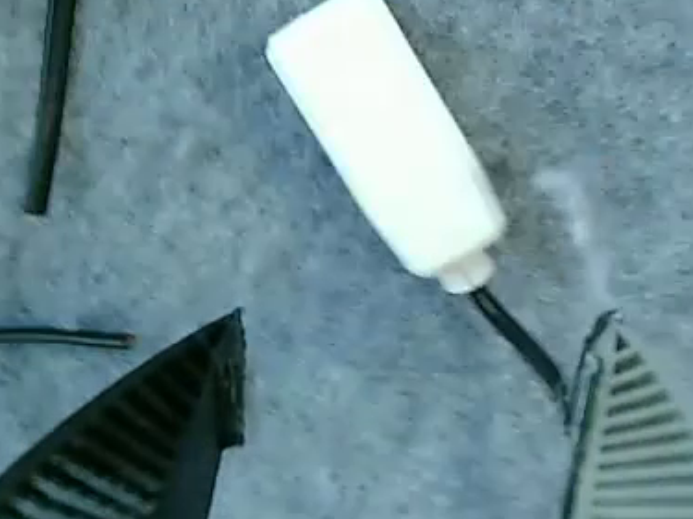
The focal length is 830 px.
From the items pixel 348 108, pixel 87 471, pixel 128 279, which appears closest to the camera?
pixel 87 471

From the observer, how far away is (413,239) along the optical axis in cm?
16.0

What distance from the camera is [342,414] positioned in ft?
0.64

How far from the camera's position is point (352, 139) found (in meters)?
0.16

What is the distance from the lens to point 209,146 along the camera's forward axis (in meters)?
0.17

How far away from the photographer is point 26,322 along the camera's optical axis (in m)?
0.20

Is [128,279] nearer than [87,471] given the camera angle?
No

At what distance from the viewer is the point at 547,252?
0.564ft

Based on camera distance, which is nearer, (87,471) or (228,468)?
(87,471)

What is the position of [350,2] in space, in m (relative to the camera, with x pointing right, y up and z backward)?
(0.001, 0.047, -0.150)

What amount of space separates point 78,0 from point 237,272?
66 mm

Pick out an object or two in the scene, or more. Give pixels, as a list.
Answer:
- black cable (63, 4)

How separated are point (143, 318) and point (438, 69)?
0.09 metres

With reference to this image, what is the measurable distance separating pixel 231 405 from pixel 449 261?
0.06m

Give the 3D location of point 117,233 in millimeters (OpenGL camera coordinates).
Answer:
(-52, 6, -186)

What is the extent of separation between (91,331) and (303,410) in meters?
0.05

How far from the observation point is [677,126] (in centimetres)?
15.9

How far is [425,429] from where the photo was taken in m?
0.19
